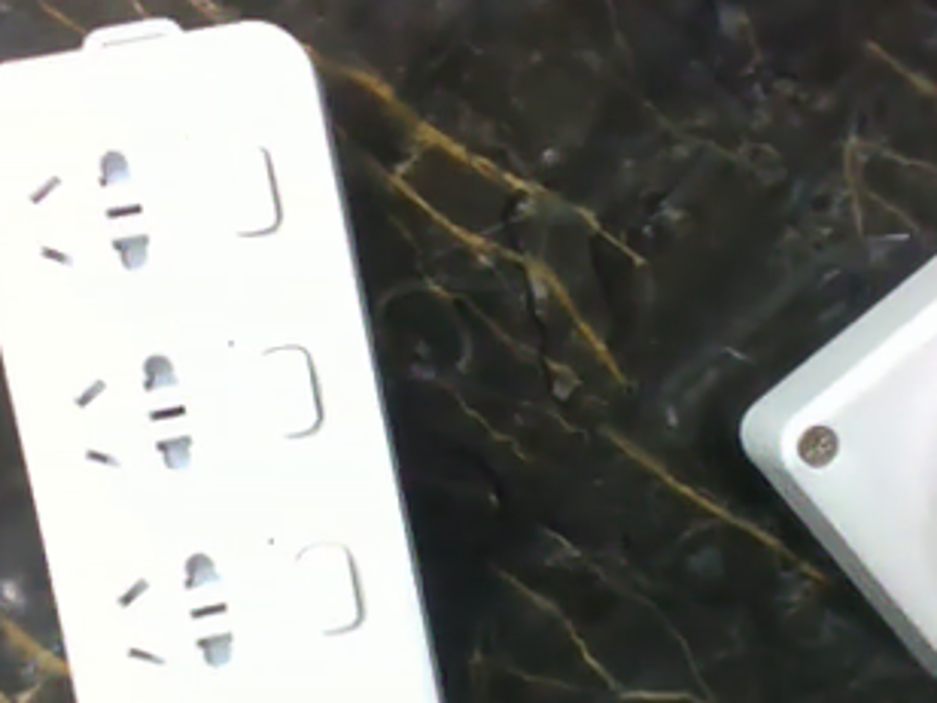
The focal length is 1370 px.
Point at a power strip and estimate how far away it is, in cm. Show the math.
Pixel: (144, 141)
Edges: (33, 488), (382, 414)
Size in the image = √((382 - 33)² + (488 - 414)²) = 357 px
Physical size ≈ 7.2 cm
Depth = focal length · physical size / size in the image = 1370 · 7.2 / 357 = 27.6 cm
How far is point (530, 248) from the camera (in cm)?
31.1
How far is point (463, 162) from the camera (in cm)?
30.9
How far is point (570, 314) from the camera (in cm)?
31.2
